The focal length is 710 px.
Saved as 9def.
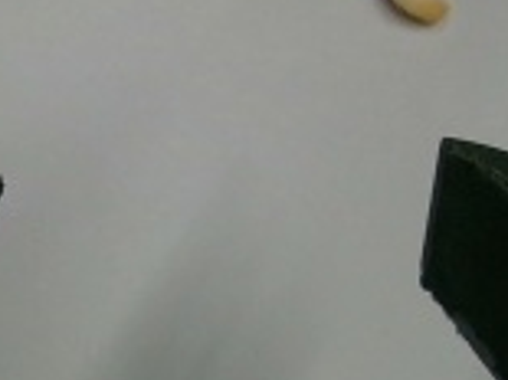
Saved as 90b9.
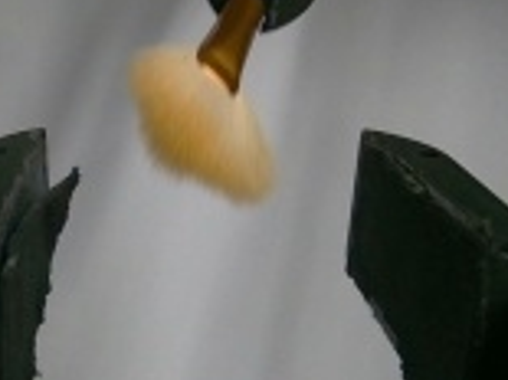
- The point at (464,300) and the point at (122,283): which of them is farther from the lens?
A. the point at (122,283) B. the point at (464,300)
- A
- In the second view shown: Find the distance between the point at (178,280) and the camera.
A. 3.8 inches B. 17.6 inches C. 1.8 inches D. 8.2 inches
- D
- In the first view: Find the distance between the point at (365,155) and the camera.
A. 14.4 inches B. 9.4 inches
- B
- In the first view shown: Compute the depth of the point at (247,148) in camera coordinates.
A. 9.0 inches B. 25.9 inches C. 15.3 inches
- A
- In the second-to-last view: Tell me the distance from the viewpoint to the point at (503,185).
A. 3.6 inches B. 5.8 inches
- A
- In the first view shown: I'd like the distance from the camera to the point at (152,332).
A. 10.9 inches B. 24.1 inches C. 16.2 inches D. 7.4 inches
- D
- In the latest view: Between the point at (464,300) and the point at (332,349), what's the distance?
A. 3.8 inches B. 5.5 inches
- B
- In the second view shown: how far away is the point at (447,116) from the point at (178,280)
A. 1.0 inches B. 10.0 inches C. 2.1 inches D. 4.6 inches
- D
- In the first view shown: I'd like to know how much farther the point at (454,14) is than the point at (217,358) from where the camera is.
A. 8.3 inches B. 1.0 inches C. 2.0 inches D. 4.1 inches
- D
